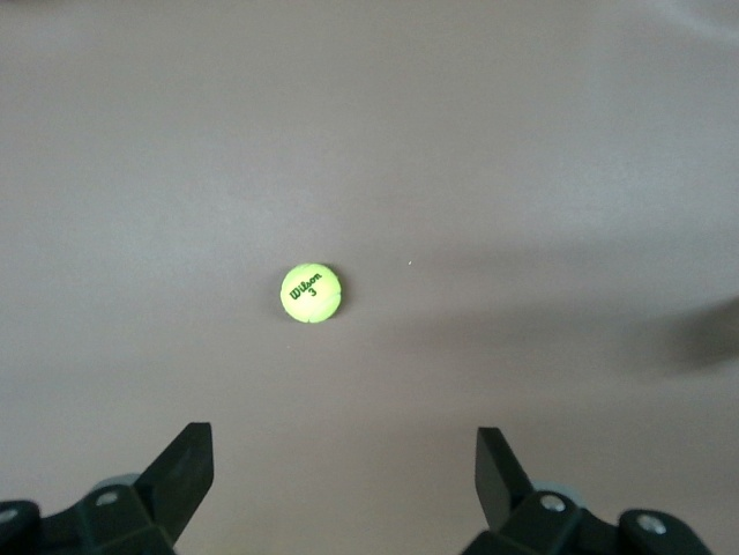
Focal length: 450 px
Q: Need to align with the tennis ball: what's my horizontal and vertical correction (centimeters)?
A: 5.7 cm left and 2.7 cm up.
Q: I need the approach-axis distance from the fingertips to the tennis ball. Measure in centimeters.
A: The tennis ball is 33.4 cm ahead.
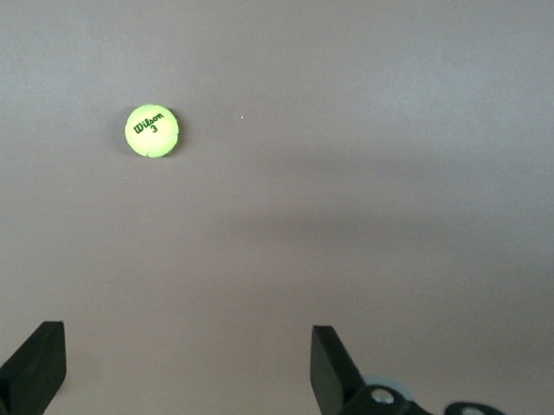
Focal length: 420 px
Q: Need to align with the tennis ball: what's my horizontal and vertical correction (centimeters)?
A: 6.8 cm left and 11.1 cm up.
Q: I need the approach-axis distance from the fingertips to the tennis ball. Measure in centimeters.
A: The tennis ball is 37.1 cm ahead.
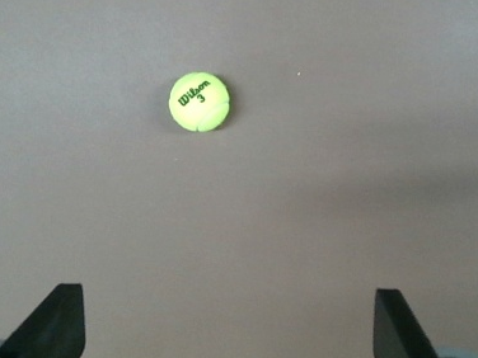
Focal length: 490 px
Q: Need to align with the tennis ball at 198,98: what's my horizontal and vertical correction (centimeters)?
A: 5.9 cm left and 6.3 cm up.
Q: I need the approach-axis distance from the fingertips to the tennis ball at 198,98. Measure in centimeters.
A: The tennis ball at 198,98 is 38.8 cm ahead.
